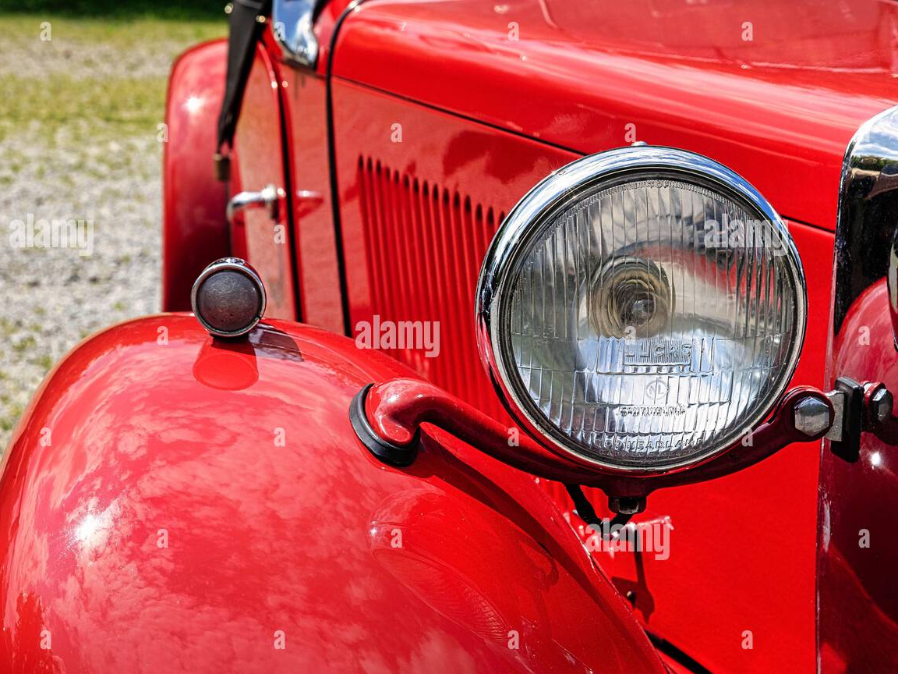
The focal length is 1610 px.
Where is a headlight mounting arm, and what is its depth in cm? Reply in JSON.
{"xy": [475, 427], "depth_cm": 104.5}
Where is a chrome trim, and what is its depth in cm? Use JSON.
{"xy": [560, 200], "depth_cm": 97.0}
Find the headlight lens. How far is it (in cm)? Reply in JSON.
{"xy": [641, 307], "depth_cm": 99.3}
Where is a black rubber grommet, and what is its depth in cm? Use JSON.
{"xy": [376, 439], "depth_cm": 107.7}
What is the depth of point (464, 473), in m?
1.10
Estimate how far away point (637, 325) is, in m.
0.99
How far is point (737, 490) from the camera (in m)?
1.18
